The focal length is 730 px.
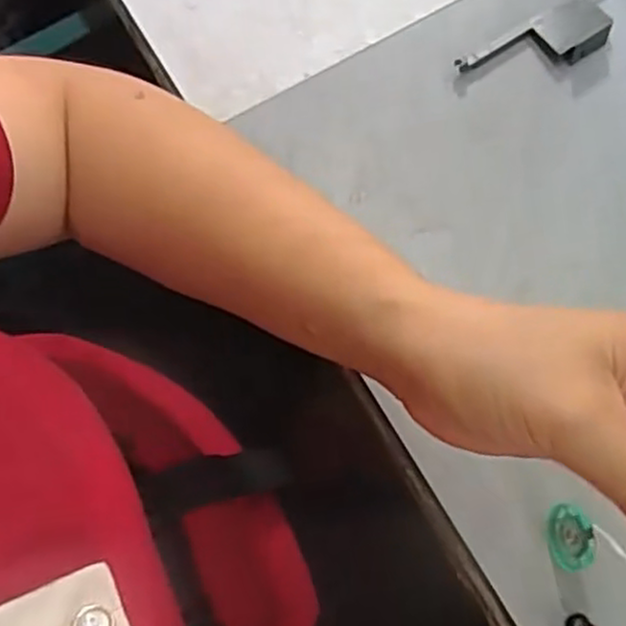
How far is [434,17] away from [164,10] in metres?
0.152

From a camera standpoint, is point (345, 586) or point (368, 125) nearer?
point (368, 125)

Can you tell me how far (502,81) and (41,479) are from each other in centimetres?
29.4

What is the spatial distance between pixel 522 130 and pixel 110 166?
0.697ft

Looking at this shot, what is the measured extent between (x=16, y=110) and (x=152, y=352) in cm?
20.7

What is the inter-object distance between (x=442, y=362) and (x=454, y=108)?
20.4 cm

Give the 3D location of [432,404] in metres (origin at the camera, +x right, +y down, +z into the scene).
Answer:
(0.039, 0.029, 0.236)

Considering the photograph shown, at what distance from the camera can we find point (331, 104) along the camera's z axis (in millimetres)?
384

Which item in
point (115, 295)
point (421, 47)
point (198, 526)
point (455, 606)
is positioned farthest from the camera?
point (455, 606)

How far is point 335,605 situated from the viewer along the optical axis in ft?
2.256

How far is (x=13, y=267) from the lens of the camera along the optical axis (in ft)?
1.477

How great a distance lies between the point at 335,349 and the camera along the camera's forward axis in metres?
0.269

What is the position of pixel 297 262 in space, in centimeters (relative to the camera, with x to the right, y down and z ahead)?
(-0.5, -1.9, 26.0)

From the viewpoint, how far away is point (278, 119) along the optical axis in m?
0.383

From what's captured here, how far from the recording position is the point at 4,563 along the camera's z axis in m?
0.238

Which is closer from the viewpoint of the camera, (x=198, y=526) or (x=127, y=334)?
(x=198, y=526)

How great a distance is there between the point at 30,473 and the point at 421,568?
502 millimetres

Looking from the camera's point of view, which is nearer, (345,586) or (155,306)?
(155,306)

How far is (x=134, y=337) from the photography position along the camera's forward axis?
475mm

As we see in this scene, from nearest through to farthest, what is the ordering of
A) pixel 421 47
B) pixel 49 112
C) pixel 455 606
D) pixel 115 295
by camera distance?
pixel 49 112, pixel 421 47, pixel 115 295, pixel 455 606

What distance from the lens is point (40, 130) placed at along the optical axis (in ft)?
0.993

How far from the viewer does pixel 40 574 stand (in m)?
0.245

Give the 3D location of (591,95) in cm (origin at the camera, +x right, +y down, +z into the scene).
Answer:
(15.5, -12.1, 38.0)
